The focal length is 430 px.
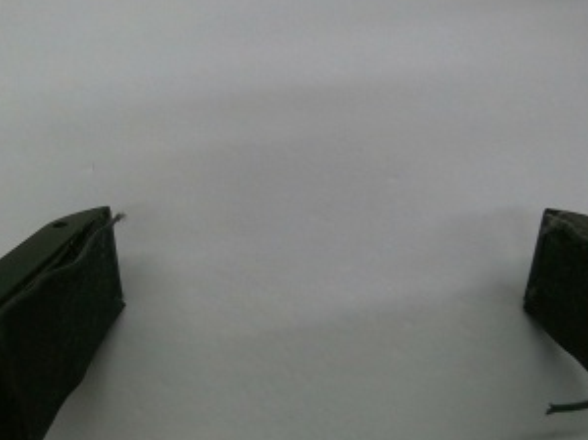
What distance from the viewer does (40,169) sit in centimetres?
11.0

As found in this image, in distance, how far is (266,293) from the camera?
0.318 ft

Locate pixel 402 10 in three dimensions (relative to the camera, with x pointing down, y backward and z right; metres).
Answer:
(-0.068, -0.139, 0.035)

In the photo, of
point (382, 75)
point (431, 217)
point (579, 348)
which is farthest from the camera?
point (382, 75)

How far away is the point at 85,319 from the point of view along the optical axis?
7.4 centimetres

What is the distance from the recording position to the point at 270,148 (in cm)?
11.5

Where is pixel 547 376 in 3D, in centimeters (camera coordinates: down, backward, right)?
(3.1, -8.7, 5.1)

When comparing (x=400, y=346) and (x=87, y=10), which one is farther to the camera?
(x=87, y=10)

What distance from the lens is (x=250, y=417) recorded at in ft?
0.263

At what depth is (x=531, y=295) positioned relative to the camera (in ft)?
0.287

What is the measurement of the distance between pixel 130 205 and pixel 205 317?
39mm

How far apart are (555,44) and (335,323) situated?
0.113 metres

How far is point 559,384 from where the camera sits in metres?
0.086

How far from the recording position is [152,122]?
11.8cm

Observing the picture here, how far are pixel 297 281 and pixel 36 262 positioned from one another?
5.4 centimetres

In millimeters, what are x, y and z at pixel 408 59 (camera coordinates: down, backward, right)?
(-49, -130, 34)

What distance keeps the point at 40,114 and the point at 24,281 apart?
0.248 feet

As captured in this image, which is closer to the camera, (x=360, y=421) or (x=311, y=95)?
(x=360, y=421)

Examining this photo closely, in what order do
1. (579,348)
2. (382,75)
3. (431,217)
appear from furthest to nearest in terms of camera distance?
1. (382,75)
2. (431,217)
3. (579,348)

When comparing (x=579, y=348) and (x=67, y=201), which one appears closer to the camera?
(x=579, y=348)

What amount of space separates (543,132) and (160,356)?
0.114 m

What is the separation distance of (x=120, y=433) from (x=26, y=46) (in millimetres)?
119

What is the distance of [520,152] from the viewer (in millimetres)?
117
